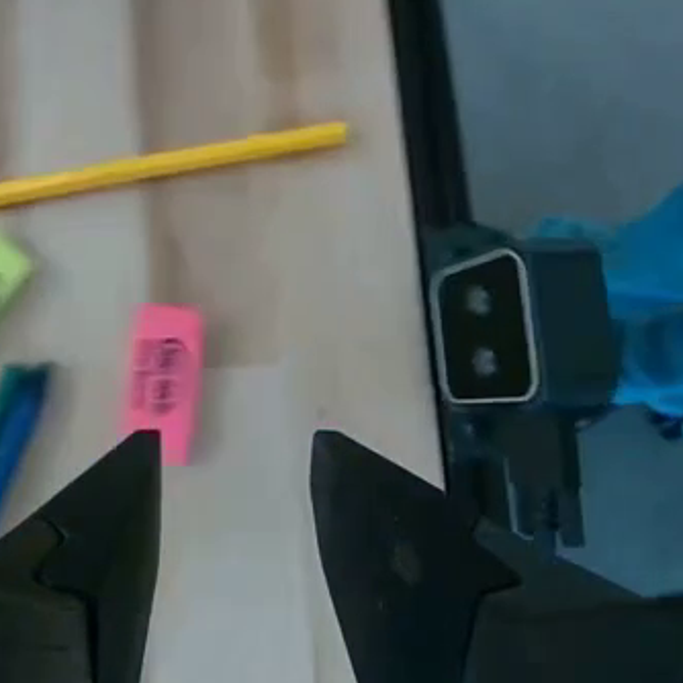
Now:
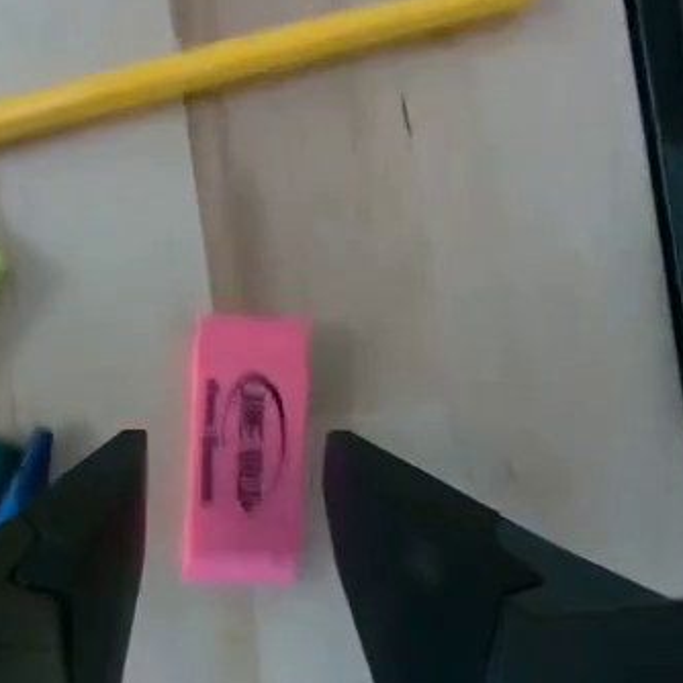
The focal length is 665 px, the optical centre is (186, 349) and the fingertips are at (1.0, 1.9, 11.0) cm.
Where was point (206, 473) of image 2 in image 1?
[138, 391]
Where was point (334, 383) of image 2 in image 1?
[219, 349]
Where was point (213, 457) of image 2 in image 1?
[143, 382]
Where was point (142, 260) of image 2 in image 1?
[111, 270]
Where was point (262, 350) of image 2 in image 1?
[178, 326]
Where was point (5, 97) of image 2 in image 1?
[39, 174]
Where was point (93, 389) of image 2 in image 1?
[77, 340]
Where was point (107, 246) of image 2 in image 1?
[92, 261]
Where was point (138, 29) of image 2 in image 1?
[115, 142]
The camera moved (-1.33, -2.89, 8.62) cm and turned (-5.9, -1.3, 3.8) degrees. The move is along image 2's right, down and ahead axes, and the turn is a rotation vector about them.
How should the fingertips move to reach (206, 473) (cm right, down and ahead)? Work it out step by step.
Match in image 1: (138, 391)
Lens distortion: small
Corrected for the turn = (138, 391) rotated by (5.9, 1.3, -3.8) degrees = (154, 325)
Disparity in y = 325 − 473 = -148 px
Pixels from centre = 325 − 349 = -24 px
Depth = (focal length × move down − pixels from centre × move ahead) ÷ disparity = (665 × (-2.89) − (-24) × 8.62) ÷ (-148) = (-1921.85 − (-206.88)) ÷ (-148) = -1714.97 ÷ (-148) = 11.6 cm
Right of the camera = (x − centre x) × depth ÷ focal length = (206 − 186) × 11.6 ÷ 665 = 0.3 cm
Down from the camera = (y − centre y) × depth ÷ focal length = (473 − 349) × 11.6 ÷ 665 = 2.2 cm
Offset = (right, down, depth) − fingertips = (0.3, 2.2, 11.6) − (1.0, 1.9, 11.0) = (-0.7, 0.3, 0.6) cm
If I closed now, would that point be between the fingertips? maybe
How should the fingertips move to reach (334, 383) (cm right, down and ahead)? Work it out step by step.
Match in image 1: (219, 349)
Lens distortion: small
Corrected for the turn = (219, 349) rotated by (5.9, 1.3, -3.8) degrees = (232, 278)
Disparity in y = 278 − 383 = -105 px
Pixels from centre = 278 − 349 = -71 px
Depth = (focal length × move down − pixels from centre × move ahead) ÷ disparity = (665 × (-2.89) − (-71) × 8.62) ÷ (-105) = (-1921.85 − (-612.02)) ÷ (-105) = -1309.83 ÷ (-105) = 12.5 cm
Right of the camera = (x − centre x) × depth ÷ focal length = (334 − 186) × 12.5 ÷ 665 = 2.8 cm
Down from the camera = (y − centre y) × depth ÷ focal length = (383 − 349) × 12.5 ÷ 665 = 0.6 cm
Offset = (right, down, depth) − fingertips = (2.8, 0.6, 12.5) − (1.0, 1.9, 11.0) = (1.8, -1.3, 1.5) cm
If I closed now, would that point be between the fingertips? no
